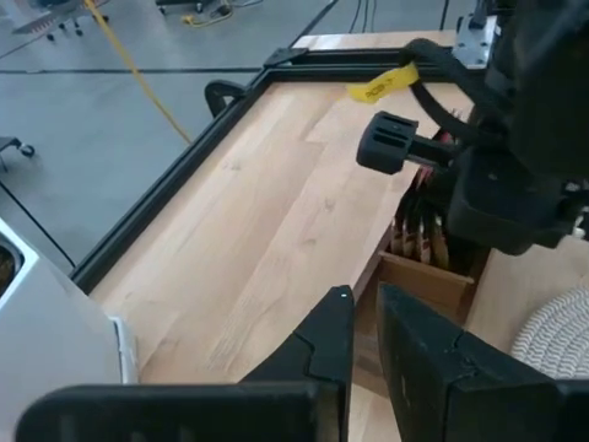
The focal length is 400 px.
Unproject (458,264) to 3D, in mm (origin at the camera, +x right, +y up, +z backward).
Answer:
(112, -30, -263)

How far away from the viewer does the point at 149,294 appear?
39.3 centimetres

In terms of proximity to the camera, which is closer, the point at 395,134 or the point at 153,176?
the point at 395,134

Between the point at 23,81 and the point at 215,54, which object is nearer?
the point at 215,54

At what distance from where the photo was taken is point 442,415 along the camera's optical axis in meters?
0.061

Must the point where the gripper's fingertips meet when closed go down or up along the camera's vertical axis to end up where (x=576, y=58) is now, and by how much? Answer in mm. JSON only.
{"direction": "up", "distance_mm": 73}

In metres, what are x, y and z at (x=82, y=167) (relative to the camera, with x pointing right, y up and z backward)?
(-1.282, 0.324, -2.508)

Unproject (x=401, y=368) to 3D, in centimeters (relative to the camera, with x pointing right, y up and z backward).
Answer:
(2.2, -3.1, -8.0)

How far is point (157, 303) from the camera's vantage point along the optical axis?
382mm

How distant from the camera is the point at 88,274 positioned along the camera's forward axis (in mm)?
413

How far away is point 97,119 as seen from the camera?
2973mm

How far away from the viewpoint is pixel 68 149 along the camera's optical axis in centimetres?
273.5

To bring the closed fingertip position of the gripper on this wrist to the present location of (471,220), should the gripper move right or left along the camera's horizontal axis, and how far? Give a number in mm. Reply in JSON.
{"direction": "right", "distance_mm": 74}

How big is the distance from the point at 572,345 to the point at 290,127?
0.414 meters

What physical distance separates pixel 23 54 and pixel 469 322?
5.439 meters

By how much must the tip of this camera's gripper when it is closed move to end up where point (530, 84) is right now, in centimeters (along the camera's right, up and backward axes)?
(6.4, 6.8, -2.4)

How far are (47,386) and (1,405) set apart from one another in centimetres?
2.5

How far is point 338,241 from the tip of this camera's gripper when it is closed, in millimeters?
274

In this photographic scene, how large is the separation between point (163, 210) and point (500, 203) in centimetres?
38.8

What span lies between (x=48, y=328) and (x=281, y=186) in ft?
0.906

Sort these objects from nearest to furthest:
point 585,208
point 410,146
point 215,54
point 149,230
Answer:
point 585,208
point 410,146
point 149,230
point 215,54

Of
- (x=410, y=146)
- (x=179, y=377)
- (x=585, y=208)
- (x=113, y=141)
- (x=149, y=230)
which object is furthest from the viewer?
(x=113, y=141)

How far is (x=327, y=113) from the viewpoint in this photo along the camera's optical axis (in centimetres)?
55.3

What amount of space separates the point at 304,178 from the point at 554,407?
43.4 centimetres

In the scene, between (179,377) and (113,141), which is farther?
(113,141)

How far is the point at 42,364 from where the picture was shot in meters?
0.243

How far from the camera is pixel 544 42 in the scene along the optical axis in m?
0.130
